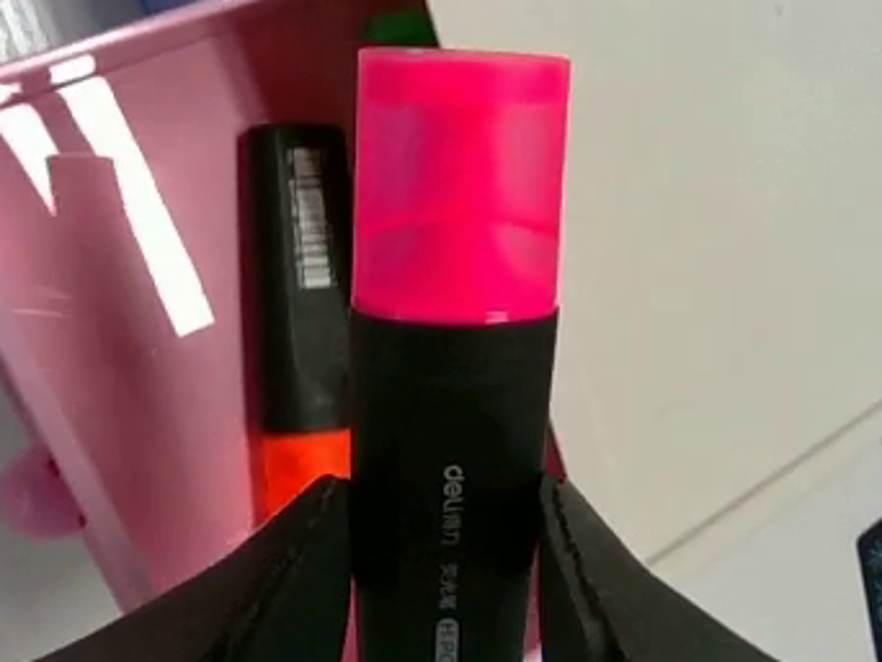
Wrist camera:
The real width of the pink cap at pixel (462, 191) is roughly 1.0 inches.
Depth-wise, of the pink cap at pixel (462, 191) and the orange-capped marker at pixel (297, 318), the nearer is the pink cap.
